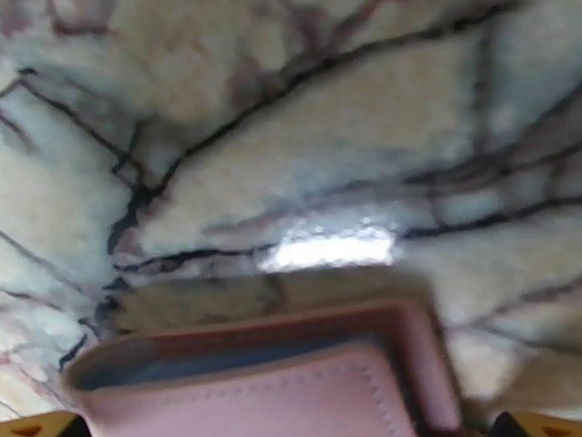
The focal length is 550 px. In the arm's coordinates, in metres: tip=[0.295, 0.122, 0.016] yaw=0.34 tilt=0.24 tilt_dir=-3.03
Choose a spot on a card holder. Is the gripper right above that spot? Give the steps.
Card holder: pixel (248, 415)
Spot straight below the gripper: (308, 408)
Offset right in the image ≈ -0.011 m
Offset up in the image ≈ 0.000 m
Image right, in the arm's axes = (cos(yaw), sin(yaw)) = (cos(0.34), sin(0.34)) = (0.943, 0.333)
Image up, in the arm's axes = (-sin(yaw), cos(yaw)) = (-0.333, 0.943)
Move = offset right · image right + offset up · image up = -0.011 · (0.943, 0.333) + 0.000 · (-0.333, 0.943) = (-0.010, -0.004) m
New position = tip + move = (0.295, 0.122) + (-0.010, -0.004) = (0.285, 0.118) m
Distance to move = √((-0.010)² + (-0.004)²) = 0.011 m
Lined up (within 0.02 m)? 0.011 < 0.02, so yes
